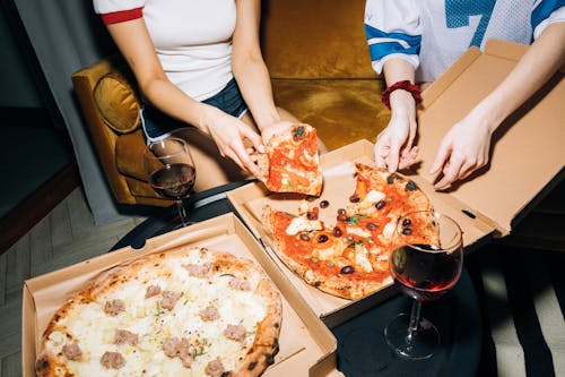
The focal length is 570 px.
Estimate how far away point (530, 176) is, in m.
0.797
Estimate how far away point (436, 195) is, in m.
0.840
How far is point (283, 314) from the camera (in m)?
0.725
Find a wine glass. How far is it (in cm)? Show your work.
Pixel: (422, 277)
Opposite edges: (409, 358), (433, 211)
Size in pixels = √((433 − 409)² + (358 − 211)²) = 149 px
Physical size ≈ 16.6 cm
Depth = focal length × physical size ÷ size in pixels = 570 × 16.6 ÷ 149 = 63.5 cm
